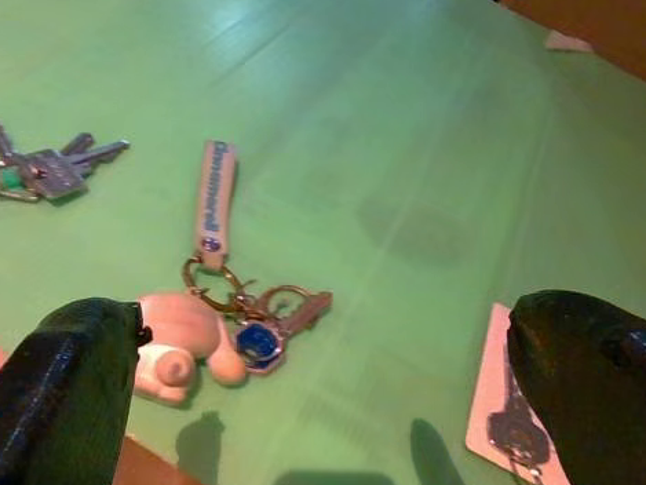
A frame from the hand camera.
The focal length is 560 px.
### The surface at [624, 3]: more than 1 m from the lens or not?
no

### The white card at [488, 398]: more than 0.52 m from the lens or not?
no

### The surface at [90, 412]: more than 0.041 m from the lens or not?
yes

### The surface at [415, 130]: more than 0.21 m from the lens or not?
yes

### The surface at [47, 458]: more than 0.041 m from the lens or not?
yes

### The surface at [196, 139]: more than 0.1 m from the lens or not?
yes

